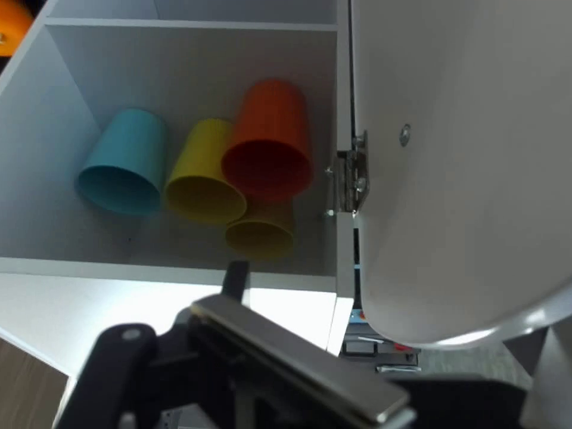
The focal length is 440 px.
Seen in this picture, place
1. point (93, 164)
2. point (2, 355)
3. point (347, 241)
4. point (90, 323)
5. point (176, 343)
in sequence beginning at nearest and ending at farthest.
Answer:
point (176, 343), point (347, 241), point (90, 323), point (93, 164), point (2, 355)

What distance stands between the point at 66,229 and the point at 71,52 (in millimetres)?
156

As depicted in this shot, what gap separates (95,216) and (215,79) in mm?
190

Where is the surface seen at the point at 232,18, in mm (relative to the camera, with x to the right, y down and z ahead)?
(-71, -262, 587)

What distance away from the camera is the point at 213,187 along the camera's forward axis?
0.434 meters

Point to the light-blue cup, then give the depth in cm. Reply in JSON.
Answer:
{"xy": [126, 149], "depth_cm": 39.5}

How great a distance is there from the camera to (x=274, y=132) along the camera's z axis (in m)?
0.344

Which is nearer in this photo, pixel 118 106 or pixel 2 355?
pixel 118 106

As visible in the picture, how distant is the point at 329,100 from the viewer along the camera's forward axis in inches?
15.70

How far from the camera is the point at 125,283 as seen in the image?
0.790 ft

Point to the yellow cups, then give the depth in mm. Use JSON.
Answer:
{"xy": [204, 155], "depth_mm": 399}

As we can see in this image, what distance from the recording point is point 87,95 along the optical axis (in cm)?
41.6

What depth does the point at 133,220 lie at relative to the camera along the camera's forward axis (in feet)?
1.764

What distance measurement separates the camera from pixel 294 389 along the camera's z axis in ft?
0.263

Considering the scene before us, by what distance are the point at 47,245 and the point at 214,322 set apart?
1.061ft

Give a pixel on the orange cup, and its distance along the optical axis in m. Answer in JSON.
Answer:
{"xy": [271, 112], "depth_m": 0.360}

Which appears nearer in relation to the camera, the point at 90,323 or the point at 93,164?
the point at 90,323

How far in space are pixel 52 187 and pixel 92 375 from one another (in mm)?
338

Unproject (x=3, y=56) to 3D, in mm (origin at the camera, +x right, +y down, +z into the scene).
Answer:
(-324, -181, 503)

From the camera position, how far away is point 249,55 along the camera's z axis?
1.214ft
